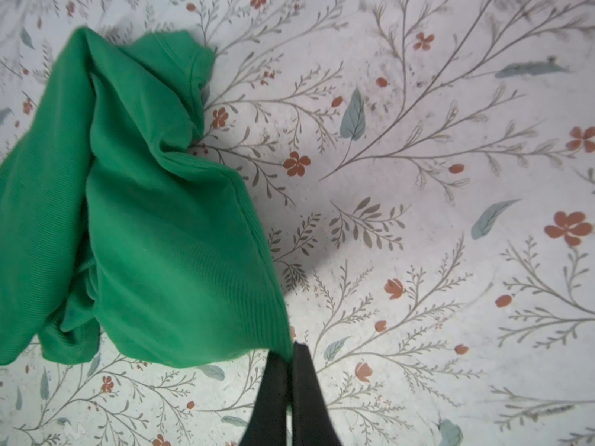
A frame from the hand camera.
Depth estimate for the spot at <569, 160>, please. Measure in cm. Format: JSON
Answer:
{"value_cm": 14.3}
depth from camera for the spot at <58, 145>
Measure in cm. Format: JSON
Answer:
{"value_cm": 18.1}
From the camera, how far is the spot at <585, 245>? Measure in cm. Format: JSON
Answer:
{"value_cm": 14.1}
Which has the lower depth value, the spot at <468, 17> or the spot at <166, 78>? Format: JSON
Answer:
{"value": "spot at <468, 17>"}
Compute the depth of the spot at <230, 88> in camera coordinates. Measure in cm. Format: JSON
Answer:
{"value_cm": 19.7}
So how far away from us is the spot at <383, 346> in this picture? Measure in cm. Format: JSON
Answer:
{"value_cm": 16.9}
